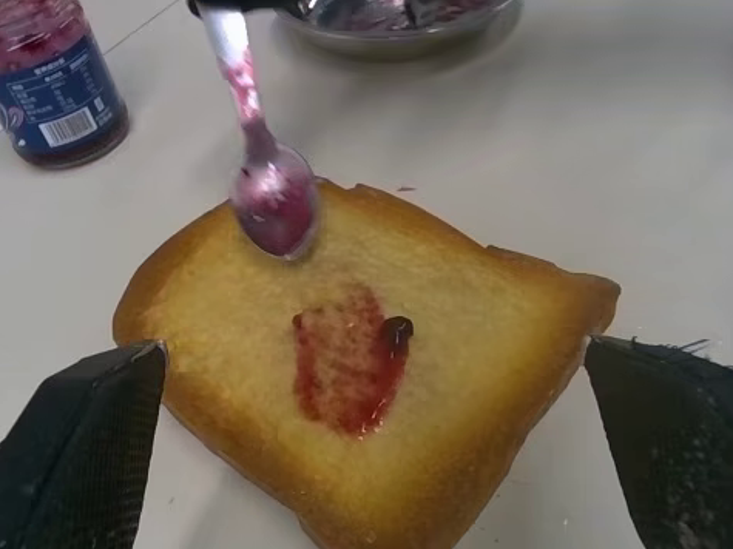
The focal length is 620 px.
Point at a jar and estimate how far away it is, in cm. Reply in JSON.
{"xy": [23, 40], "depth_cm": 25.1}
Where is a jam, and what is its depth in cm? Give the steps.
Position in the image: (352, 352)
Opposite edges: (295, 339), (402, 374)
Size in pixels = sqrt((402 - 295)**2 + (374 - 339)**2) = 113 px
Real size ~ 3.3 cm
Depth = focal length * real size / size in pixels = 620 * 3.3 / 113 = 18.1 cm
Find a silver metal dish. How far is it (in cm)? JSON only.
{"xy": [352, 17], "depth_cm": 34.3}
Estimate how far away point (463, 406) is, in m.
0.16
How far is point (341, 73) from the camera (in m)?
0.32
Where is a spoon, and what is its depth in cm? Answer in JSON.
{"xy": [273, 190], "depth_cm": 19.2}
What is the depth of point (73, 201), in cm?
28.1
